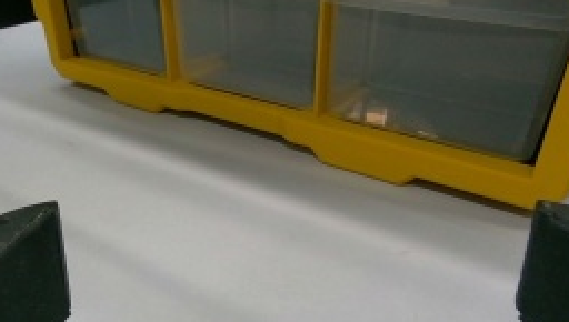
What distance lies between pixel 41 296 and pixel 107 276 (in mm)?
128

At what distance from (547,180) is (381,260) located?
8.7 cm

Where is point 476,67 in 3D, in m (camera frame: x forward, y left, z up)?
(0.240, -0.091, 0.044)

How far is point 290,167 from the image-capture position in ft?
0.948

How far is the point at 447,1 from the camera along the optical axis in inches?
8.94

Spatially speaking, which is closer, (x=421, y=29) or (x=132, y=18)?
(x=421, y=29)

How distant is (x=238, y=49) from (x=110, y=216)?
0.451 feet

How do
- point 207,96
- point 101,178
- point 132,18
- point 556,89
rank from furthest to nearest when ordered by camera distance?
point 132,18 > point 207,96 > point 101,178 > point 556,89

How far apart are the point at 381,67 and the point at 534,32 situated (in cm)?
7.4

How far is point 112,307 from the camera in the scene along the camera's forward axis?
0.184m

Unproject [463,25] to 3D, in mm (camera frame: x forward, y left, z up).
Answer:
(235, -83, 63)

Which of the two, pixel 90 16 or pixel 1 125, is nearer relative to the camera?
pixel 1 125

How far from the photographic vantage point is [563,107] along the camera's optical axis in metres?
0.215

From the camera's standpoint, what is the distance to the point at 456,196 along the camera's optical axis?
26.3 cm

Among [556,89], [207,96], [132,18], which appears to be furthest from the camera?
[132,18]

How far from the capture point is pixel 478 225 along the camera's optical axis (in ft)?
0.782

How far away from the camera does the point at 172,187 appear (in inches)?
10.47

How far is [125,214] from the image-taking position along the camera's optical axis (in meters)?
0.241

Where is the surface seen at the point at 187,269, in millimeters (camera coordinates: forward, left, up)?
(205, 42, -47)

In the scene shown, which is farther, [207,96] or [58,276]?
[207,96]

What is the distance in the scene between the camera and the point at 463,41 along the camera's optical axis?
9.38 inches

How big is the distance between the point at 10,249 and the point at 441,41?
0.725 feet

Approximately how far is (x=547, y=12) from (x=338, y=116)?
11.7cm
